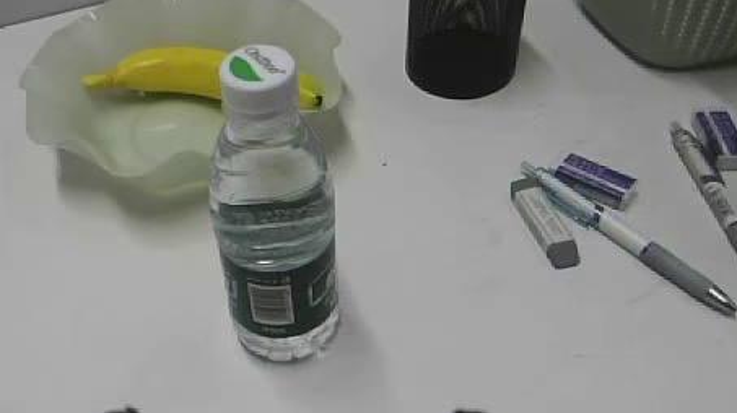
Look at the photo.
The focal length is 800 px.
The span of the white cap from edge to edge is 2.9 centimeters.
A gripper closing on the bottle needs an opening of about 5.4 centimeters.
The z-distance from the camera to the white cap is 31.3 centimeters.
